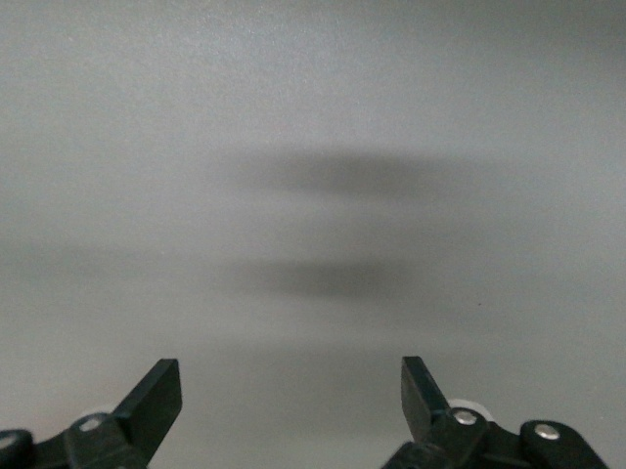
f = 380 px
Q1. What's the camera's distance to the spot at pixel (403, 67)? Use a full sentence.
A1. The spot at pixel (403, 67) has a depth from the camera of 0.275 m.

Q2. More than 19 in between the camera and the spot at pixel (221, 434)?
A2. No.

